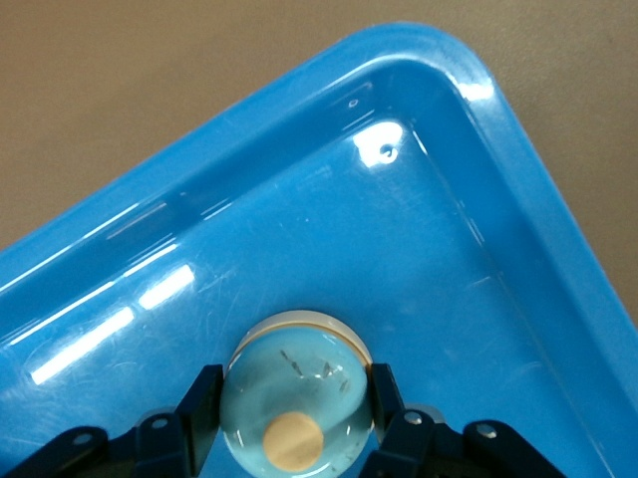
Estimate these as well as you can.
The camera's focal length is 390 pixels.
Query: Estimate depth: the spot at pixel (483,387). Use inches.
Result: Close to 6.5 in.
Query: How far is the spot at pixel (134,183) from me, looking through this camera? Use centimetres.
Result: Its depth is about 13.3 cm.
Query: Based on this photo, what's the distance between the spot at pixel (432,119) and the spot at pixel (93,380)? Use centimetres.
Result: Straight line: 18.3 cm.
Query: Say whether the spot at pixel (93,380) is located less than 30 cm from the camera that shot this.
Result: Yes
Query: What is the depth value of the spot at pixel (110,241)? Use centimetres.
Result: 14.3 cm, roughly.
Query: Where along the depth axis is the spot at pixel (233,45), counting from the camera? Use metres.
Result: Somewhere near 0.166 m.
